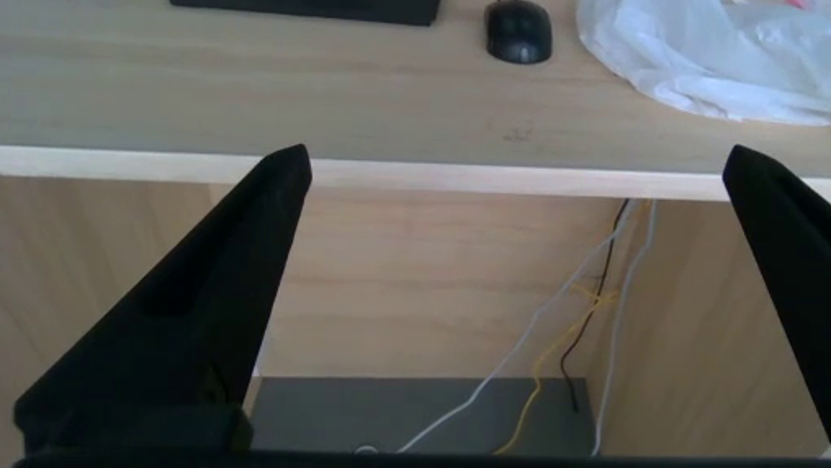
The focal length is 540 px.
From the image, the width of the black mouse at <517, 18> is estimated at 5.0 cm.
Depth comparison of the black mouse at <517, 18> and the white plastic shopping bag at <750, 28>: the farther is the black mouse.
